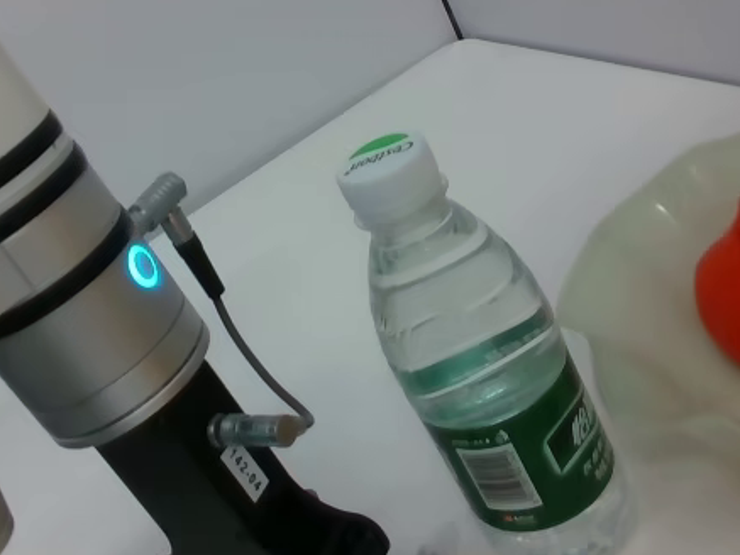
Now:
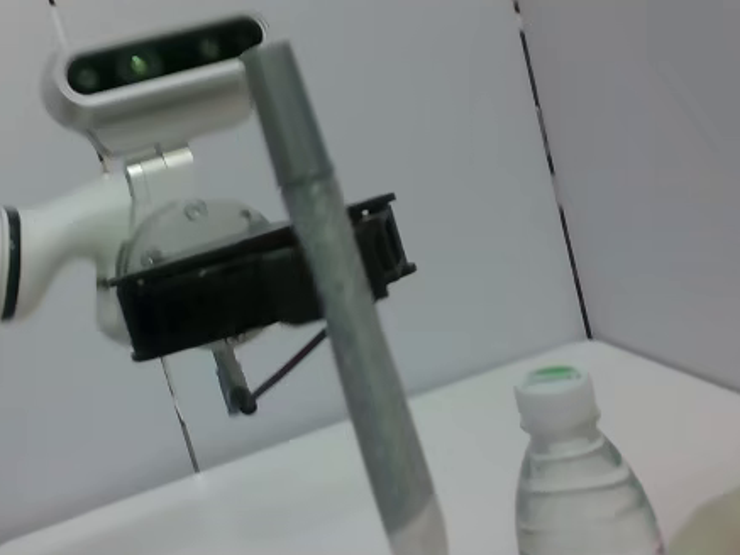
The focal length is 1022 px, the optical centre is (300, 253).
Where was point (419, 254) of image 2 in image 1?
out of view
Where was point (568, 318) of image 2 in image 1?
[435, 23]
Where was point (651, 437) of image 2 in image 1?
[537, 141]
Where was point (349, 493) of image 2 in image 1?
[231, 281]
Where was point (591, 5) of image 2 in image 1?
out of view
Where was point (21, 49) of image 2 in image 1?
out of view
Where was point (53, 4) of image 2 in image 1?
out of view
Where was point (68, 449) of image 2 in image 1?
out of view
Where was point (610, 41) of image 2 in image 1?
out of view
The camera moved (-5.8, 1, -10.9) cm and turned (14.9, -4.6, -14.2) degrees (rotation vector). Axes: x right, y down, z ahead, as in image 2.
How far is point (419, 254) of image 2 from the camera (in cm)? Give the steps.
Same point in image 1: out of view, so can't triangulate
Estimated depth: about 96.7 cm
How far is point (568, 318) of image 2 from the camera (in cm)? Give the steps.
Same point in image 1: (435, 23)
Lens distortion: small
Without the rotation = (435, 23) rotated by (-14.9, 4.6, 14.2) degrees = (535, 339)
Shift in x = 535 - 568 = -33 px
Pixels from centre = 535 - 300 = 235 px
Depth = (focal length * move right - pixels from centre * move ahead) / shift = (1022 * (-5.8) - 235 * (-10.9)) / (-33) = (-5927.6 - (-2561.5)) / (-33) = -3366.1 / (-33) = 102.0 cm
